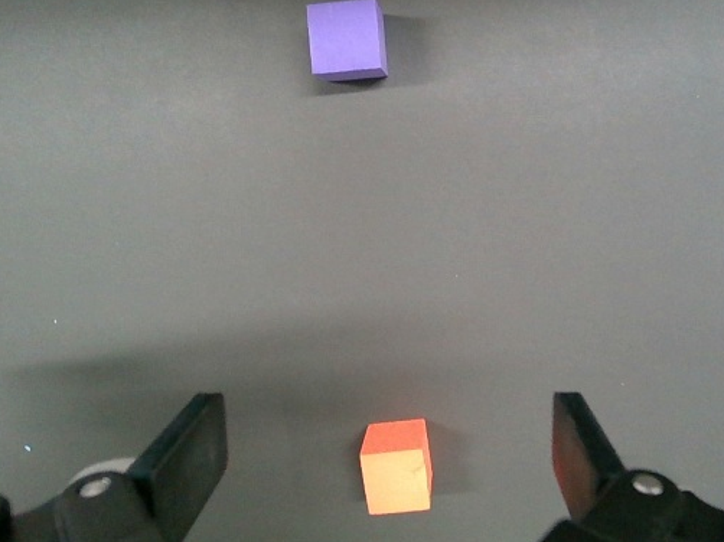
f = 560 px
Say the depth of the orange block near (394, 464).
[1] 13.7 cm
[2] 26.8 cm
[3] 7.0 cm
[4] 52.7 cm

[4]

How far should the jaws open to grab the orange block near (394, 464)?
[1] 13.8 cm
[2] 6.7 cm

[2]

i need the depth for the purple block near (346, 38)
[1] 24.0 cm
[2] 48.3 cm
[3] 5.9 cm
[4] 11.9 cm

[2]

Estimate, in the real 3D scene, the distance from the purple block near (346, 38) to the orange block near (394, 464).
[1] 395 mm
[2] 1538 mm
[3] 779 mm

[1]

